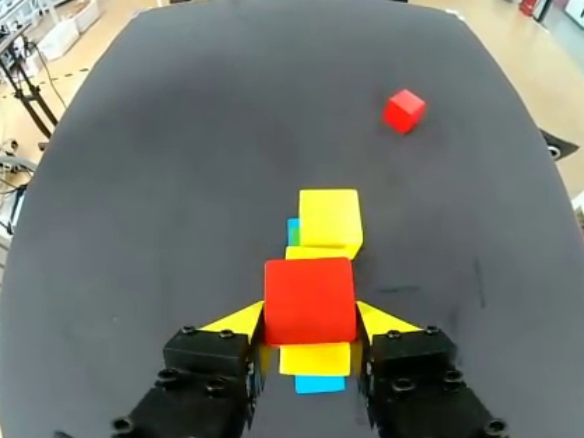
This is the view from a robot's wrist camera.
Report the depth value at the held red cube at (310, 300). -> 10.2 centimeters
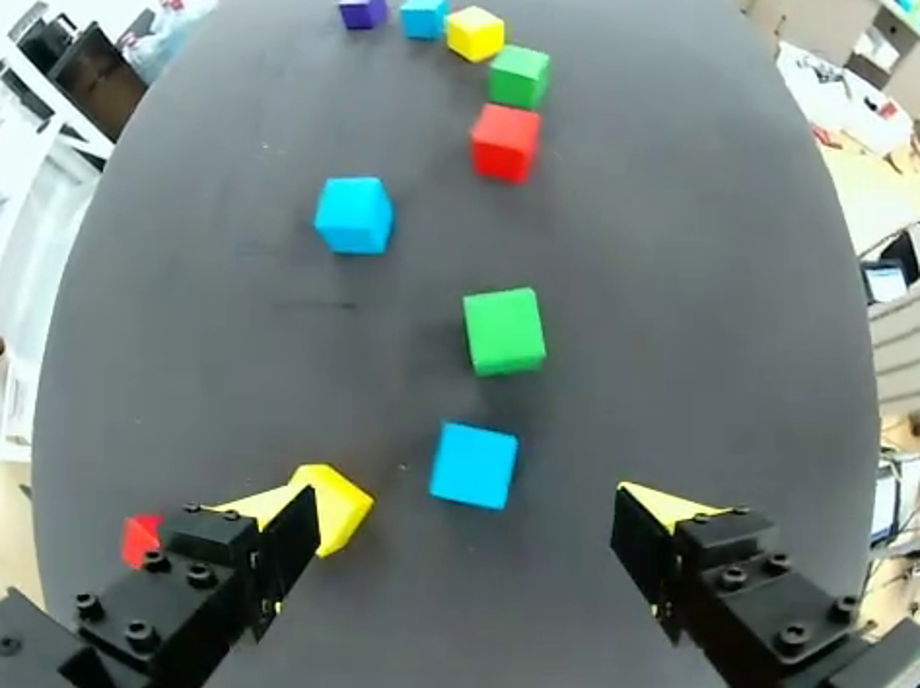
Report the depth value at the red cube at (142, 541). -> 15.3 centimeters
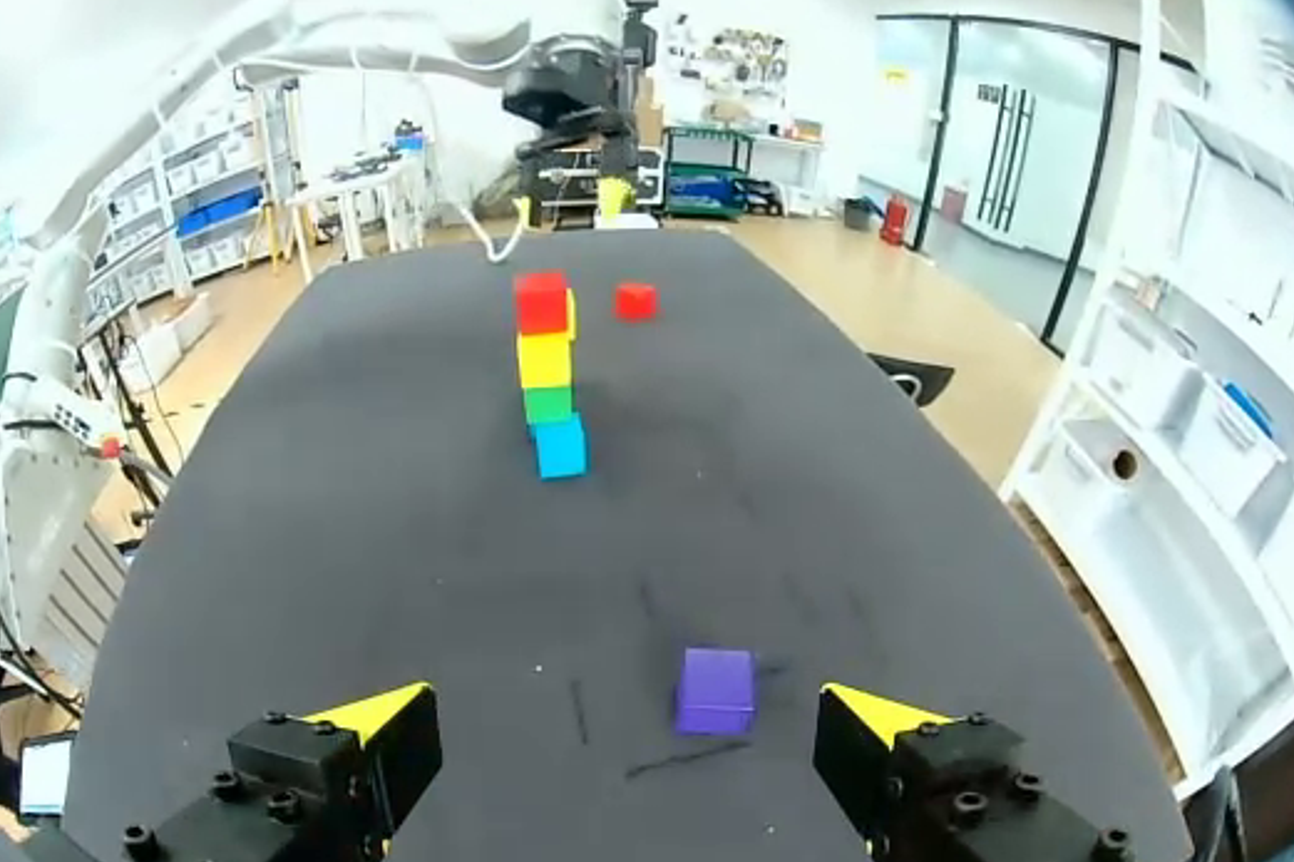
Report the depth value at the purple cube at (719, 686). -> 20.9 centimeters
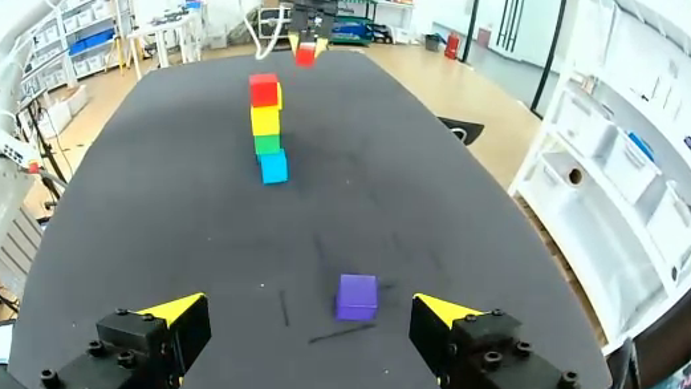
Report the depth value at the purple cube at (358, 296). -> 20.8 centimeters
